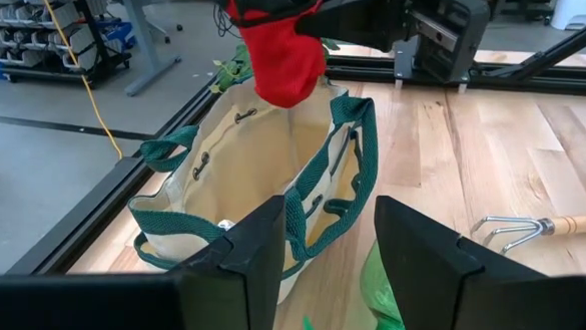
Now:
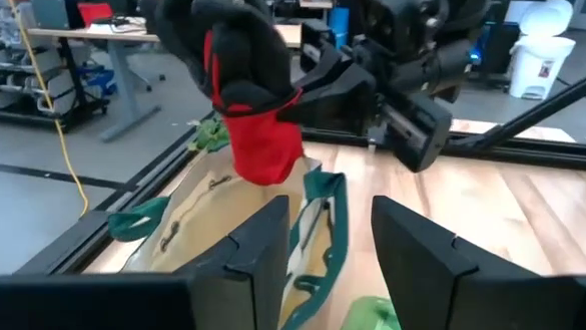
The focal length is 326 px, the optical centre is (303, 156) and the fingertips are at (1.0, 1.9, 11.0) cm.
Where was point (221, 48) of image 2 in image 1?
out of view
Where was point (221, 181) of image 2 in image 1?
[247, 114]
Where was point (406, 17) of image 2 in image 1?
out of view
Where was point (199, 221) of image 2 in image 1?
[228, 153]
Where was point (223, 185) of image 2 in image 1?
[249, 118]
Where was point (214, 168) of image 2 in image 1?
[239, 100]
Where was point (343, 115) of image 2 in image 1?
[367, 28]
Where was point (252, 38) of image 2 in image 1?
out of view
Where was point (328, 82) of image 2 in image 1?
out of view
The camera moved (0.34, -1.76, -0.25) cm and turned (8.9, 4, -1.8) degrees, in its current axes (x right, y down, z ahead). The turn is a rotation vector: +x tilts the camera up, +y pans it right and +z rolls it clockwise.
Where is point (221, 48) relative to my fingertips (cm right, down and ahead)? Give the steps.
Match in image 1: out of view, so can't triangulate
Estimated depth ≈ 20.7 cm
Right of the camera = (x − centre x) × depth / focal length = (221 − 303) × 20.7 / 326 = -5.2 cm
Down from the camera = (y − centre y) × depth / focal length = (48 − 156) × 20.7 / 326 = -6.9 cm
Offset = (right, down, depth) − fingertips = (-5.2, -6.9, 20.7) − (1.0, 1.9, 11.0) = (-6.2, -8.8, 9.7) cm
Between the fingers? no
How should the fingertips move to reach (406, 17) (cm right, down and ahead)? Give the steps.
Match in image 1: out of view, so can't triangulate
Estimated depth ≈ 23.7 cm
Right of the camera = (x − centre x) × depth / focal length = (406 − 303) × 23.7 / 326 = 7.5 cm
Down from the camera = (y − centre y) × depth / focal length = (17 − 156) × 23.7 / 326 = -10.1 cm
Offset = (right, down, depth) − fingertips = (7.5, -10.1, 23.7) − (1.0, 1.9, 11.0) = (6.5, -12.0, 12.7) cm
Between the fingers? no
